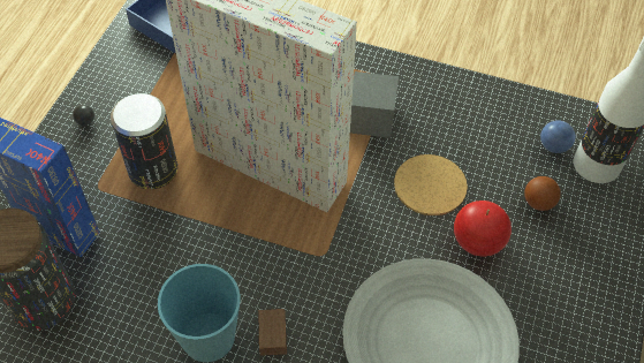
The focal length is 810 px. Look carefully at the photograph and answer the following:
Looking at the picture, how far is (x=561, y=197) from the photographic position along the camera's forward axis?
104.9 cm

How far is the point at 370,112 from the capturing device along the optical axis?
3.479 feet

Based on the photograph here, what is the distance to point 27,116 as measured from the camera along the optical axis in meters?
1.99

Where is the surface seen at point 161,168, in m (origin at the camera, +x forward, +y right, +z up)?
(1.016, -0.203, 0.016)

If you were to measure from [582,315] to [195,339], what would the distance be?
1.472ft

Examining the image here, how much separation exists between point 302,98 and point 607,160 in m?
0.41

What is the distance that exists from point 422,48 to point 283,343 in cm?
136.8

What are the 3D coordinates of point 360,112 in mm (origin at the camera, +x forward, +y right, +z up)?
(1063, 49, 91)

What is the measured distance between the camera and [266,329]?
0.92 metres

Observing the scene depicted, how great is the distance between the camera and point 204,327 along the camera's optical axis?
93.6 centimetres

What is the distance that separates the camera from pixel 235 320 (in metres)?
0.86

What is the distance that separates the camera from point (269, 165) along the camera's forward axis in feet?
3.32

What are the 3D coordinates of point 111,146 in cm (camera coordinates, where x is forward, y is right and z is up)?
(108.6, -28.6, 4.7)

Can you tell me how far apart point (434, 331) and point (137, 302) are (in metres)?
0.35

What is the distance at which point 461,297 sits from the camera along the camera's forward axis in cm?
95.7

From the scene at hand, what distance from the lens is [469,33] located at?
2164 millimetres
